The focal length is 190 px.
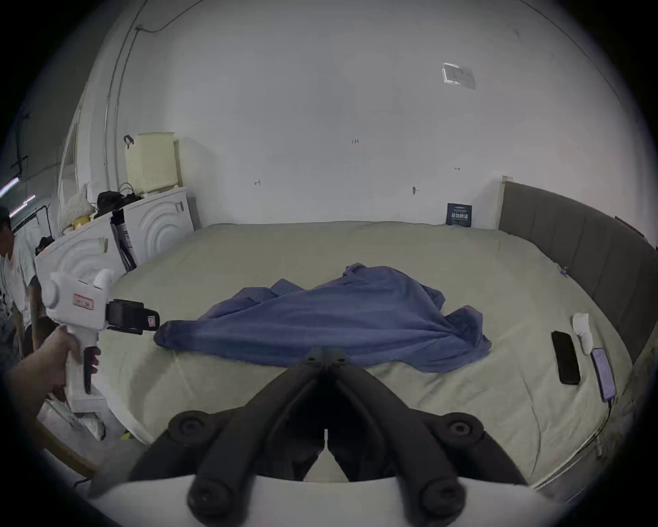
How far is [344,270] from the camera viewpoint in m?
0.565

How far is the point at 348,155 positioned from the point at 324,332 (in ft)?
3.282

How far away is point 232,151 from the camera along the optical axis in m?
1.077

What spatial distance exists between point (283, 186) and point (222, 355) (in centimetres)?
106.6

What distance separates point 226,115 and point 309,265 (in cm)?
126.1

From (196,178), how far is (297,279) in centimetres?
137.1

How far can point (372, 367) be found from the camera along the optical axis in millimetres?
281

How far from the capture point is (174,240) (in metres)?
1.081

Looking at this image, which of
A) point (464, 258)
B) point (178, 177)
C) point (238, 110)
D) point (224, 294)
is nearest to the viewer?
point (224, 294)

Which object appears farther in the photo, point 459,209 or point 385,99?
point 459,209

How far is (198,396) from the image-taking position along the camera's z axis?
221 mm

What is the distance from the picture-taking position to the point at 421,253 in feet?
2.124

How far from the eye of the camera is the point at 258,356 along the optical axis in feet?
0.961

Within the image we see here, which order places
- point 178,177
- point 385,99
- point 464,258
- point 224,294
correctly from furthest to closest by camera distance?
point 178,177
point 385,99
point 464,258
point 224,294

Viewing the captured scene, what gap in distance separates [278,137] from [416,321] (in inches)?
47.22

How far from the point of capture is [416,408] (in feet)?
0.682

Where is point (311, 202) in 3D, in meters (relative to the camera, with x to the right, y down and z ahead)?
(-0.112, -0.375, 1.153)

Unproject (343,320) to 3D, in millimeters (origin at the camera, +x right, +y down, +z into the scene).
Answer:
(26, 100, 337)

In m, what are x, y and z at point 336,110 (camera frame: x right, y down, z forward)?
(0.042, -0.861, 0.880)

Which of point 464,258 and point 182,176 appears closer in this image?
point 464,258

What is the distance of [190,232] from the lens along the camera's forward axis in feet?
4.057

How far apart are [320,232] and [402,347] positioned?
0.713m
